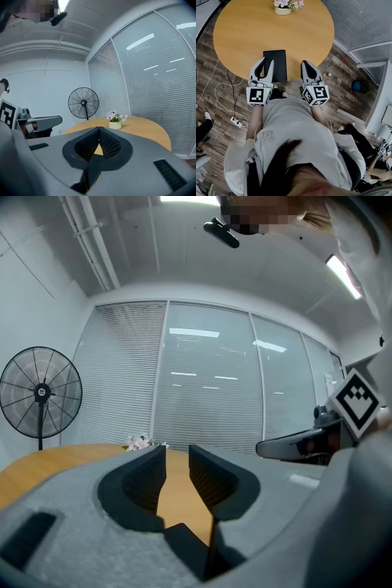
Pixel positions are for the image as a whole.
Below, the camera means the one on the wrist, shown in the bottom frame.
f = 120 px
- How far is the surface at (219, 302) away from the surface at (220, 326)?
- around 49.0cm
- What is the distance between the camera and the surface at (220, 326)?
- around 131.7cm
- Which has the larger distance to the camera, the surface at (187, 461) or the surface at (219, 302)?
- the surface at (219, 302)
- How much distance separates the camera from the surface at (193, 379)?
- around 112.0cm
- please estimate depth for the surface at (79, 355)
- around 92.9cm
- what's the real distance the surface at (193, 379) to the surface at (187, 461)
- around 71.6cm
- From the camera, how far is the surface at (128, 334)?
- around 109.3cm
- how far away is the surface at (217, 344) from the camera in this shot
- around 125.2cm
